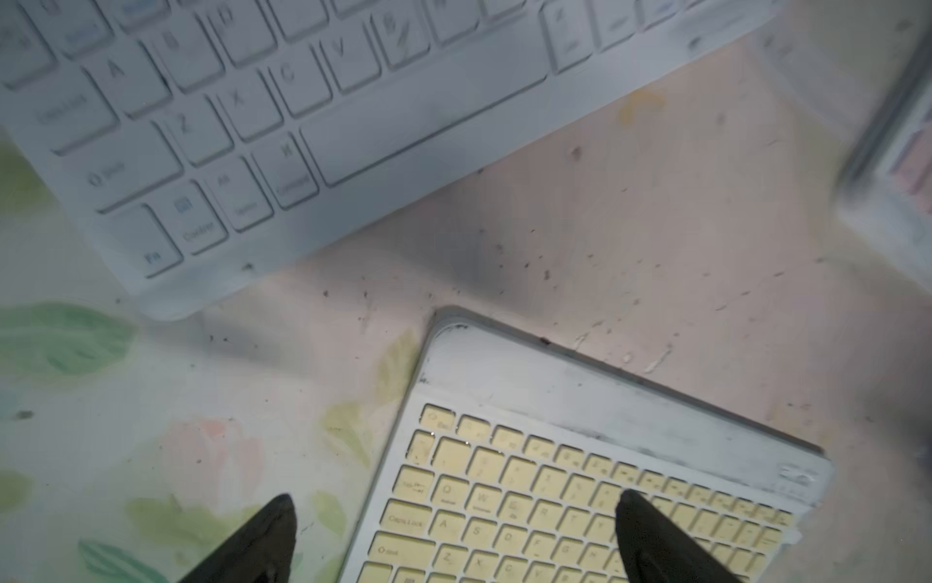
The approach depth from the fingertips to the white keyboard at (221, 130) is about 2.0 inches.
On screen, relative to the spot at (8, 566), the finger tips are higher.
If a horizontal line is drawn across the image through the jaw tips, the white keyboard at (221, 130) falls above it.
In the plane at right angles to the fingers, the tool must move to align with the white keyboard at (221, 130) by 2.9 inches to the left and 3.5 inches up.
